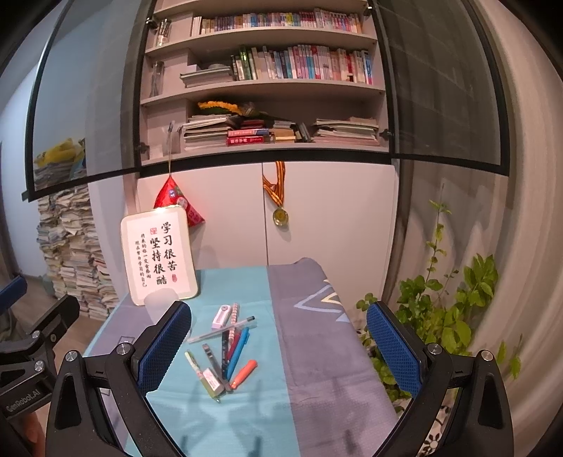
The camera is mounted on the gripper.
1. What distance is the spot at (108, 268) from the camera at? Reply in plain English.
Maybe 0.773 meters.
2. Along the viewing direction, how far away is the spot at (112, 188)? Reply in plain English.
The depth is 0.651 meters.
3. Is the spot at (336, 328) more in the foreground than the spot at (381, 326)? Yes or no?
No.
